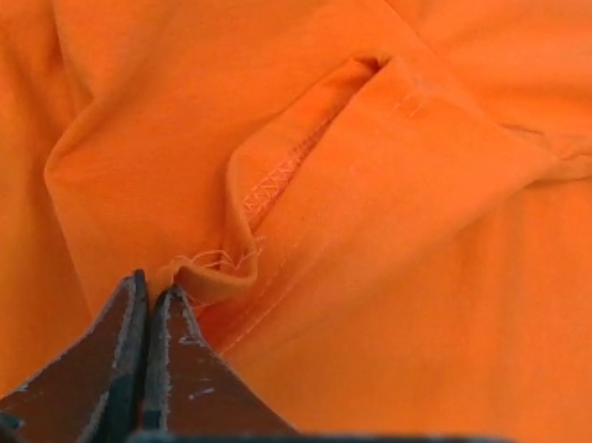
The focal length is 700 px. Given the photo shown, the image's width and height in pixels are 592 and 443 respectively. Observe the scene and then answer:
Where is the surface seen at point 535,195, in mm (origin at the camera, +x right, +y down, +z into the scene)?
(90, -10, 283)

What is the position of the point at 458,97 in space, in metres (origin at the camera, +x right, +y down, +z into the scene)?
(0.052, -0.041, 0.240)

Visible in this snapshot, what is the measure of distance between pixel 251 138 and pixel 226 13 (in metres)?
0.038

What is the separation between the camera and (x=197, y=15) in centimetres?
20.0

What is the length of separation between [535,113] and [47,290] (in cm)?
18.2

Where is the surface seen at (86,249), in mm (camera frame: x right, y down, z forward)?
(-58, 8, 189)

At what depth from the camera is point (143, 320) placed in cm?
11.7

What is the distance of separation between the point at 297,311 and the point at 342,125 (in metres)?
0.058

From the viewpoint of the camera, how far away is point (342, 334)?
24.2cm

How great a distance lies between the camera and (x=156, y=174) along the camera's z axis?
0.201m

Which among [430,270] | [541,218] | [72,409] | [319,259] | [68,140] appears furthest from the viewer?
[541,218]

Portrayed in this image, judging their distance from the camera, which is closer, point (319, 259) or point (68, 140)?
point (68, 140)

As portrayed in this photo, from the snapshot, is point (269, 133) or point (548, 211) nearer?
point (269, 133)

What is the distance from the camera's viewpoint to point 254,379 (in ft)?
0.745

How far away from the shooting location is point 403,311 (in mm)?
254

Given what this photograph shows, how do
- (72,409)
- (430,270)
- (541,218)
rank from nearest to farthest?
(72,409), (430,270), (541,218)

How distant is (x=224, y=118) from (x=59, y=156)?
0.050m

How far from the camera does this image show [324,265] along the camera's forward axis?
0.211 meters

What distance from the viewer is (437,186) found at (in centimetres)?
22.8

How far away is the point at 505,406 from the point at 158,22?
0.620 ft

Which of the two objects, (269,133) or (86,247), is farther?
(269,133)

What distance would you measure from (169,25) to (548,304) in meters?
0.182

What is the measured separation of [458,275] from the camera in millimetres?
265
